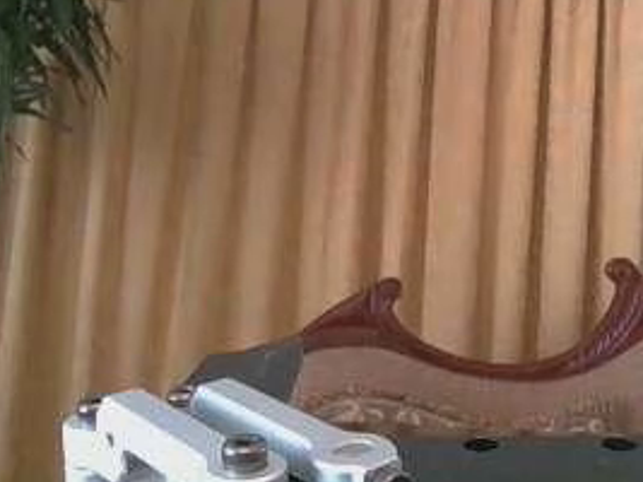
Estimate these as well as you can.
Question: Is the separation between point (167,34) and the camera under 6.3 meters? Format: JSON
Answer: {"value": true}

Question: Range to point (492,104) in meters? Roughly is fine. Format: JSON
Answer: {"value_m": 2.8}

Question: Is point (295,71) less than 6 meters away from where the picture was taken? Format: JSON
Answer: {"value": true}

Question: How far is point (521,319) from where the picture was taken in meters? Roughly is fine. Format: JSON
Answer: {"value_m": 2.8}

Question: Along the viewing direction, how far away is point (362,104) in meters? Roughly is fine. Format: JSON
Answer: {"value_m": 2.8}

Question: Point (44,451) — depth in meters? Roughly is fine. Format: JSON
Answer: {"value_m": 2.7}

